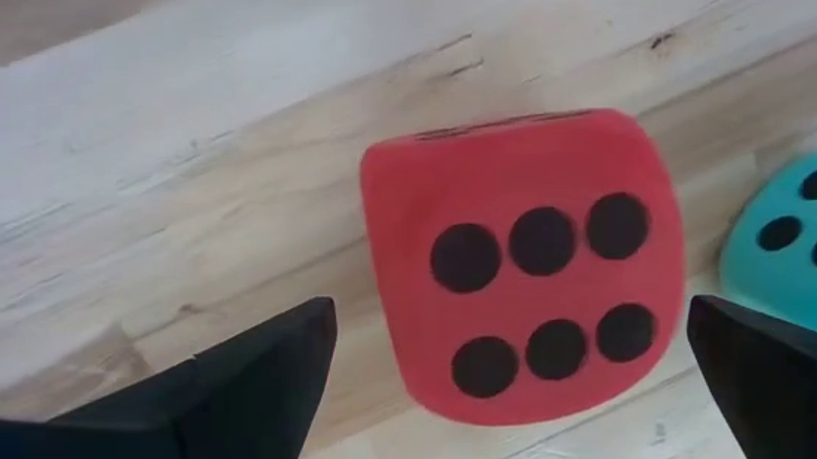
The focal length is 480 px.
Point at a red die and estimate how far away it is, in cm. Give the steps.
Location: (520, 265)
Edge pixels: (380, 292), (682, 245)
Size in the image = sqrt((682 - 380)^2 + (292 - 245)^2) = 306 px
Actual size: about 7.6 cm
Depth = focal length * actual size / size in the image = 480 * 7.6 / 306 = 11.9 cm
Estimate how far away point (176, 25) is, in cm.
15.5
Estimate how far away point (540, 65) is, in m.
0.18
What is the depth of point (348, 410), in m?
0.20
